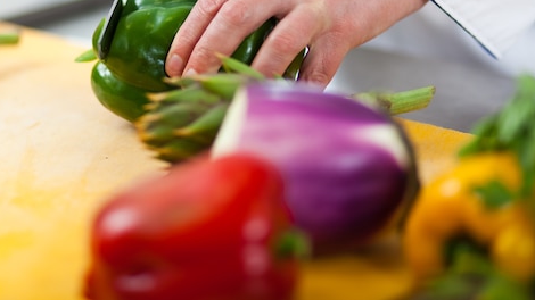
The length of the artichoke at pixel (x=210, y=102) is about 168 millimeters.
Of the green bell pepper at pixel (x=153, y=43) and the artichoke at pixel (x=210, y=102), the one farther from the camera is the green bell pepper.
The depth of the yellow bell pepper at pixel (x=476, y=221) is 683 millimeters.
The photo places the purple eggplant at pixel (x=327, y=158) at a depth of 718 millimeters.
